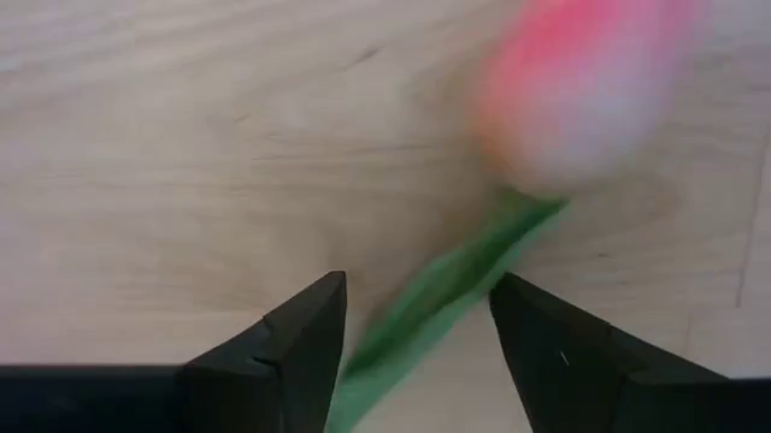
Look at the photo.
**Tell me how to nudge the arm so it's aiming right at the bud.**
About 3.0 centimeters to the right and 5.4 centimeters up.

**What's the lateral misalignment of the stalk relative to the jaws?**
0.5 centimeters to the right, roughly.

